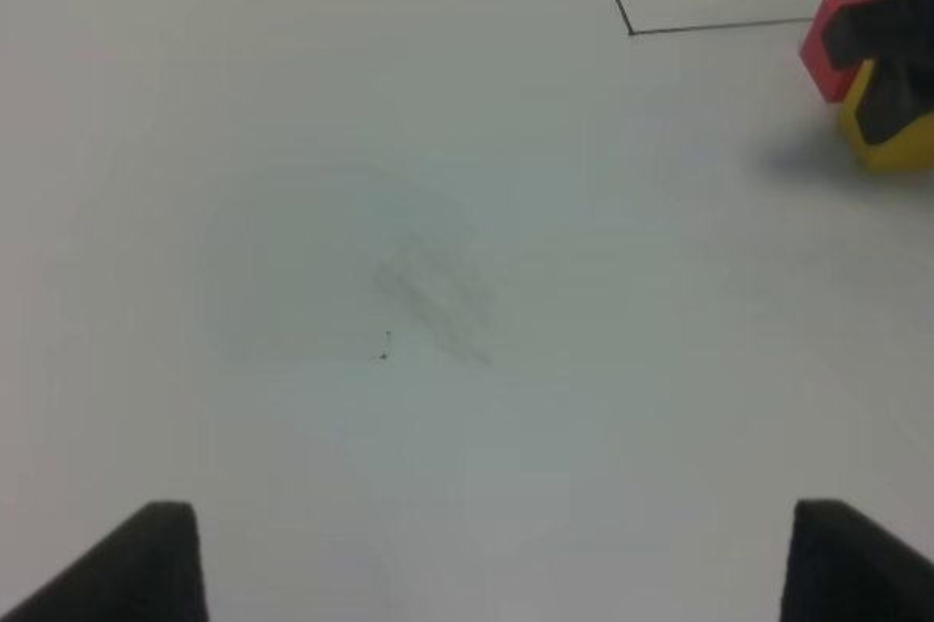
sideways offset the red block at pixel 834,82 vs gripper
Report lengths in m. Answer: 0.183 meters right
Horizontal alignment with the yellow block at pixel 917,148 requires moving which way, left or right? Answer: right
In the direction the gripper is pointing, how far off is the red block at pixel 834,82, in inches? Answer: ~15.6 inches
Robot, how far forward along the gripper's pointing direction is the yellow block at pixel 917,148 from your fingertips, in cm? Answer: ~35.2 centimeters
